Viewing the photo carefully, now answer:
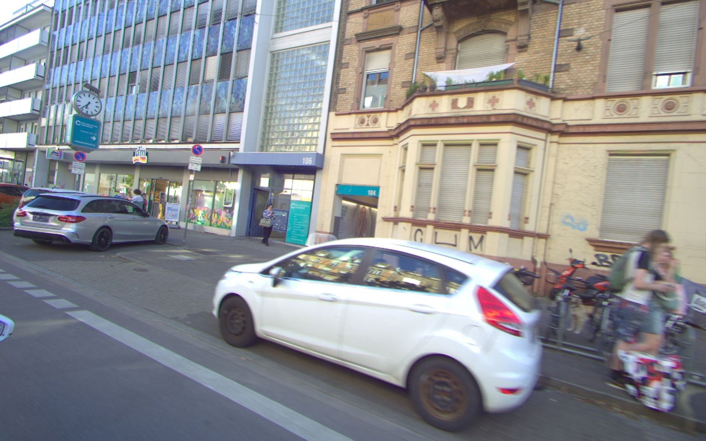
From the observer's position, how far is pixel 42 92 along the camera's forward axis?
97.6ft

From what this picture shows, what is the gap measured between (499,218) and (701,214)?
4.54m

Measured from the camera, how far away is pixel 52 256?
8388 mm

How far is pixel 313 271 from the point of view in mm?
4229

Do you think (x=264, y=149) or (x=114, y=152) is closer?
(x=264, y=149)

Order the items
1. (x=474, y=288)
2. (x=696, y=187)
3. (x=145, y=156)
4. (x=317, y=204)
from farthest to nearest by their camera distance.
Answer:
(x=145, y=156) > (x=317, y=204) > (x=696, y=187) > (x=474, y=288)

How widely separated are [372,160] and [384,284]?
33.7 feet

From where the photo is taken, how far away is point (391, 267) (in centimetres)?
374

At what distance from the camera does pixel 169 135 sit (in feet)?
66.9

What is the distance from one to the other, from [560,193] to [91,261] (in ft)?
40.1

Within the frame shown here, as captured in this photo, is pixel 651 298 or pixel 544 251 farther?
pixel 544 251

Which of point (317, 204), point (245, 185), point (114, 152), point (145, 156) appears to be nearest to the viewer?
point (317, 204)

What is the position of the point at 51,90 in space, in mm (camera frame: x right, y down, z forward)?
(-24079, -10708, 28802)

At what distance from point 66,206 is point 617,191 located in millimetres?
14262

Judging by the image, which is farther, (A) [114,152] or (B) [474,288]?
(A) [114,152]

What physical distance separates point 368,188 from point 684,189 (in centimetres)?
891

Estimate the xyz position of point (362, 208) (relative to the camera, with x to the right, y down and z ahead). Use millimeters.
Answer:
(349, -944, 16654)

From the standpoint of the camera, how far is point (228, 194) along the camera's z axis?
60.8 feet

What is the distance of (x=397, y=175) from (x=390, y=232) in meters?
1.89

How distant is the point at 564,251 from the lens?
10134 millimetres

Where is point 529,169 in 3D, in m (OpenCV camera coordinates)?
(4.87, -1.63, 10.11)

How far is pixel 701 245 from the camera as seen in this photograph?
28.5 feet

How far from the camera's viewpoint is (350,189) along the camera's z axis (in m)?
14.0
